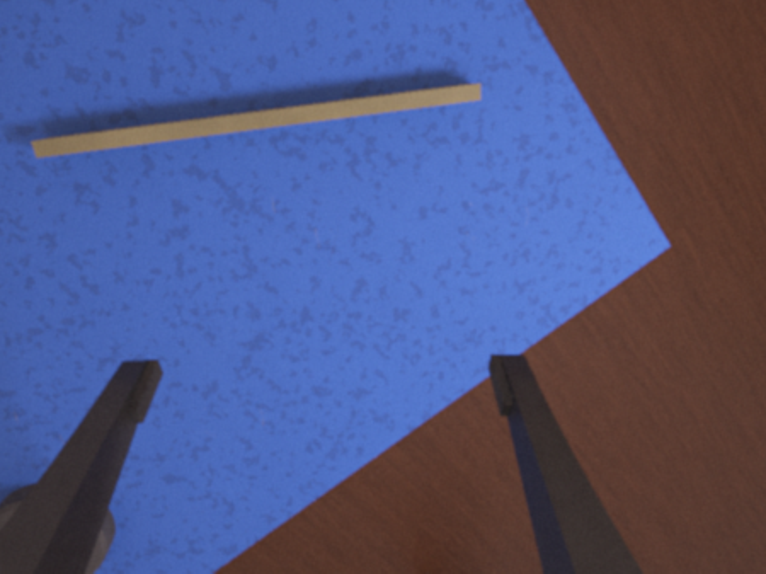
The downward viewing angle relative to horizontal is 66 degrees.
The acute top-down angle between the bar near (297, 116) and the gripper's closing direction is 7 degrees.
